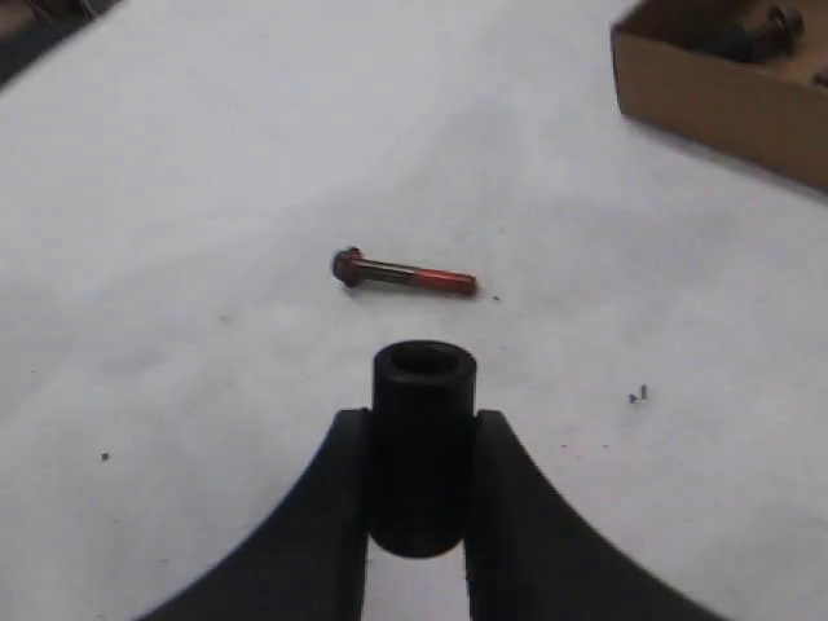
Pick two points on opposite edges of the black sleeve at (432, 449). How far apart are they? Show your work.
Real size ≈ 1.6 cm
Edge pixels: (371, 447), (473, 451)
Size in pixels = √((473 − 371)² + (451 − 447)²) = 102 px
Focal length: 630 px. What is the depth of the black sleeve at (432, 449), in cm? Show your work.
Depth = focal length × real size ÷ size in pixels = 630 × 1.6 ÷ 102 = 9.9 cm
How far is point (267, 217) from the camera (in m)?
0.36
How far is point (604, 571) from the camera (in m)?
0.07
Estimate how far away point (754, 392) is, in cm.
22.5
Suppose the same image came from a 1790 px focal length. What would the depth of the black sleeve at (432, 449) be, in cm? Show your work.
Depth = focal length × real size ÷ size in pixels = 1790 × 1.6 ÷ 102 = 28.1 cm
